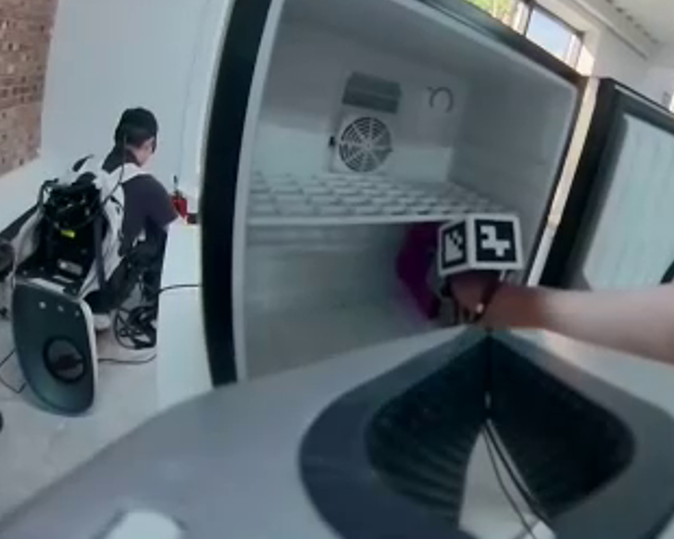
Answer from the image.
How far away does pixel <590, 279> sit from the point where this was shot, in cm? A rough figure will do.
37 cm
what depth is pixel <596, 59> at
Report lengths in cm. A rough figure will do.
221 cm
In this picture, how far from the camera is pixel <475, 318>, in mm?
359 mm
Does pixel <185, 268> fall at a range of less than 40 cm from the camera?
No
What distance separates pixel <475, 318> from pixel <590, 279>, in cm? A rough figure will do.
19 cm
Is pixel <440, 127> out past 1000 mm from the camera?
No
